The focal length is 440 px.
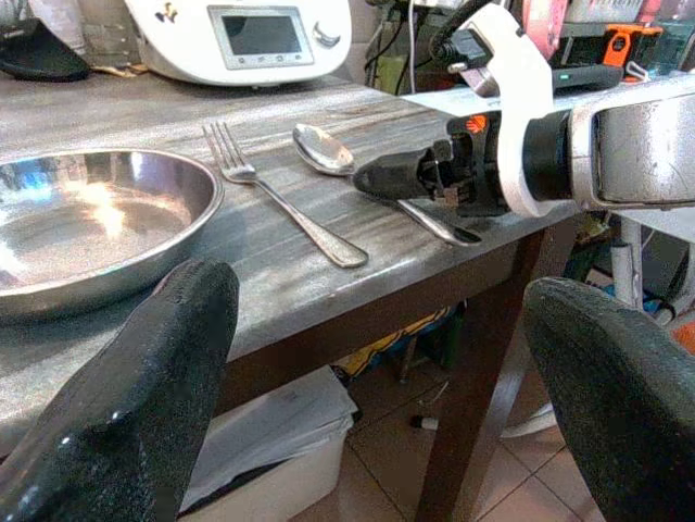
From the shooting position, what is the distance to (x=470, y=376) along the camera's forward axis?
0.516 metres

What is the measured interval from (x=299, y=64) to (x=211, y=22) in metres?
0.114

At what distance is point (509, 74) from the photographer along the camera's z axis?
0.746ft

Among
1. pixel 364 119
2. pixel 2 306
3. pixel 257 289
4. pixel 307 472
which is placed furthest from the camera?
pixel 307 472

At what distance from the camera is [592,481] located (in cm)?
7.8

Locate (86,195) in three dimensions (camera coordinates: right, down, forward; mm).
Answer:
(-163, -40, 269)

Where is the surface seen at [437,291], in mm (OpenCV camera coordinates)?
(55, 21, 290)

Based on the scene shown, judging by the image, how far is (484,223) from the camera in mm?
289

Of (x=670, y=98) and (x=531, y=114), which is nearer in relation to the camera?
(x=670, y=98)

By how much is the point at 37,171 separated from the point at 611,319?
0.303 meters

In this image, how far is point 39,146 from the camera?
377 millimetres

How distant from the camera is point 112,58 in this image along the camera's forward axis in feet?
2.123

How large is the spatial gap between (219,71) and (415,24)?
16.45 inches

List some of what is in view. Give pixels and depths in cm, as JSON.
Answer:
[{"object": "steel bowl", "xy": [87, 224], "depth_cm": 25.8}]

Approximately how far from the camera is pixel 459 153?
248 millimetres

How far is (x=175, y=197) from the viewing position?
27.4 centimetres

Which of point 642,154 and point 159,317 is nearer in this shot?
point 159,317

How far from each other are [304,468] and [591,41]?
3.040 ft
